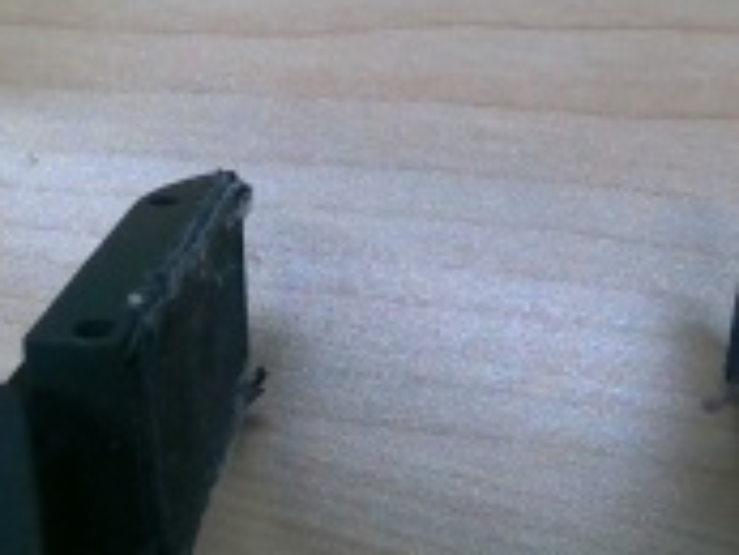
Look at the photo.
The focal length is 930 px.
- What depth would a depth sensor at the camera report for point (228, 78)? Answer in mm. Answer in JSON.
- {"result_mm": 127}
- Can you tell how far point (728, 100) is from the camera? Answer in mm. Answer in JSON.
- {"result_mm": 123}
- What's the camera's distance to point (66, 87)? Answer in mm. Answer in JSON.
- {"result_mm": 127}
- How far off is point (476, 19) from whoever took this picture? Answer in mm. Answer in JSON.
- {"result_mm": 130}
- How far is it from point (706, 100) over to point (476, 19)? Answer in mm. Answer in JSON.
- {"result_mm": 34}
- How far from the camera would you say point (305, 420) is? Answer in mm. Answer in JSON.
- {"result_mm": 106}
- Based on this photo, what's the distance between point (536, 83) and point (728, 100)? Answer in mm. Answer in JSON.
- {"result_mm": 26}
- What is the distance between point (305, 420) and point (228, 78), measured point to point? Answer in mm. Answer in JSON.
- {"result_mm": 49}
